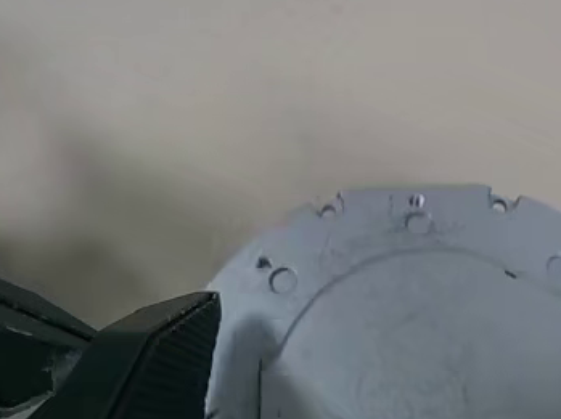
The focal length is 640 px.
[request] Checking: how far is the spot at pixel [241, 414] from my camera right now?
[reply] 0.098 metres
[request] Distance of the spot at pixel [426, 230] from the lens?
[reply] 0.107 metres
[request] What distance is there between the spot at pixel [169, 304] and the spot at pixel [556, 241]?
[reply] 0.065 metres
